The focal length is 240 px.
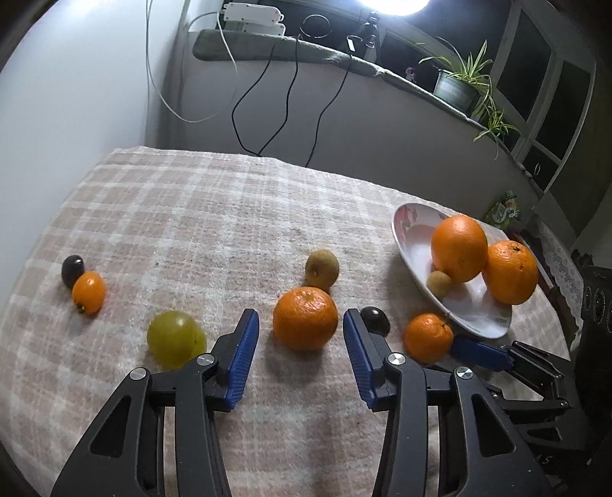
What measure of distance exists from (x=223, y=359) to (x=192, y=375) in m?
0.014

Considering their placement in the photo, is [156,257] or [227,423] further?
[156,257]

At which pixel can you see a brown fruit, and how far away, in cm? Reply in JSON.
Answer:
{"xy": [322, 268], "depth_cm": 16.3}

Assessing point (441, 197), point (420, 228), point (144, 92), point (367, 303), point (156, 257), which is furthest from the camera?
point (441, 197)

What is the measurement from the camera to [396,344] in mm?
156

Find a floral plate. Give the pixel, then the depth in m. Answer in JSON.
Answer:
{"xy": [417, 245], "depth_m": 0.235}

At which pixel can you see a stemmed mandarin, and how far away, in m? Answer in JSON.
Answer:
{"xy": [428, 337], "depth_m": 0.134}

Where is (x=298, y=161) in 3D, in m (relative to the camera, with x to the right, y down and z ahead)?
(-0.008, -0.240, 0.571)

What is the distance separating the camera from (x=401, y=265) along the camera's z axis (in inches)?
8.65

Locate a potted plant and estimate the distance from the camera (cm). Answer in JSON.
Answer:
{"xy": [459, 84], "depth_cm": 44.3}

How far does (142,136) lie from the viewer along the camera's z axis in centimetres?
34.7

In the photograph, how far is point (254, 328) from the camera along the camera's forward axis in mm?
108

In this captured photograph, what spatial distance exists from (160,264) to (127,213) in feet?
0.246

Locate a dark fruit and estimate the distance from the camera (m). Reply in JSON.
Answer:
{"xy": [377, 319], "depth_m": 0.145}

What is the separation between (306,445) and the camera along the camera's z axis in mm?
95

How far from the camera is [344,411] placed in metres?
0.113

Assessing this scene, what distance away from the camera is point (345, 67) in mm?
392

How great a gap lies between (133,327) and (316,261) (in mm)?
131

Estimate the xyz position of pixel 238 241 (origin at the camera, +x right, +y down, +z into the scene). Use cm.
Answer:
(-5.1, -1.0, 18.4)

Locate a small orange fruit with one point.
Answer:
[89, 293]

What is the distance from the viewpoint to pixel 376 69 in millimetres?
397

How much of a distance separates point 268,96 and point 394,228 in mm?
421

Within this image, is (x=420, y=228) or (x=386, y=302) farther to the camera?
(x=420, y=228)
